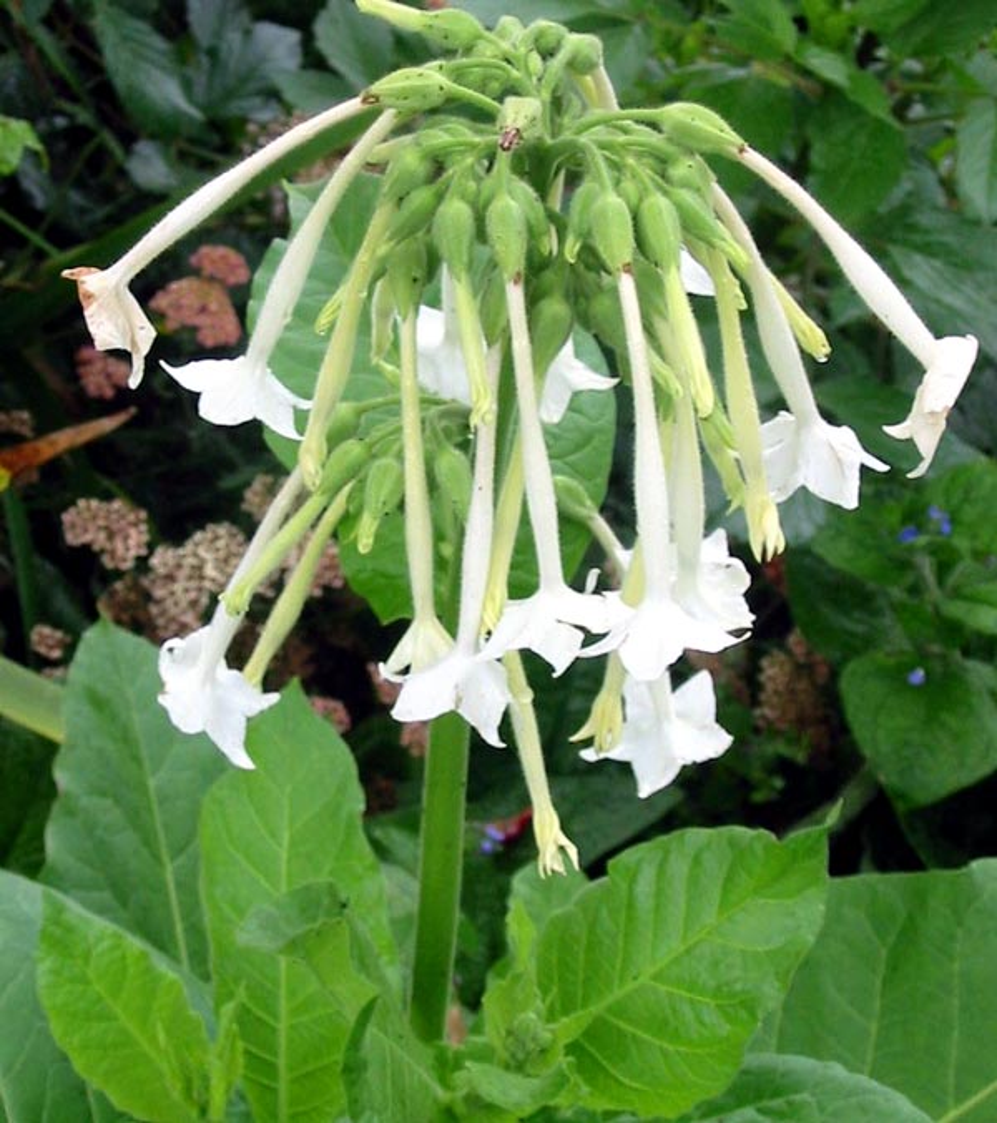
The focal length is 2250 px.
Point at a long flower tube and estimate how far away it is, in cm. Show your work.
Pixel: (552, 592)
Edges: (515, 283), (555, 671)
Size in pixels = √((555 − 515)² + (671 − 283)²) = 390 px
Real size ≈ 8.0 cm
Distance from the camera = focal length × real size / size in pixels = 2250 × 8.0 / 390 = 46.2 cm
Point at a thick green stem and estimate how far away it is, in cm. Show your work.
Pixel: (441, 872)
Edges: (427, 1039), (451, 713)
Size in pixels = √((451 − 427)² + (1039 − 713)²) = 327 px
Real size ≈ 7.8 cm
Distance from the camera = focal length × real size / size in pixels = 2250 × 7.8 / 327 = 53.7 cm
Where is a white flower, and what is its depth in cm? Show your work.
Pixel: (667, 730)
Edges: (585, 760), (713, 693)
Size in pixels = √((713 − 585)² + (760 − 693)²) = 144 px
Real size ≈ 3.4 cm
Distance from the camera = focal length × real size / size in pixels = 2250 × 3.4 / 144 = 53.1 cm
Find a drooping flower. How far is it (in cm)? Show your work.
Pixel: (115, 281)
Edges: (92, 331), (358, 98)
Size in pixels = √((358 − 92)² + (331 − 98)²) = 354 px
Real size ≈ 7.2 cm
Distance from the camera = focal length × real size / size in pixels = 2250 × 7.2 / 354 = 45.8 cm
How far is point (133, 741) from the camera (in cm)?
68.2
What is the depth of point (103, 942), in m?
0.54
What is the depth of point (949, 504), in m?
0.78
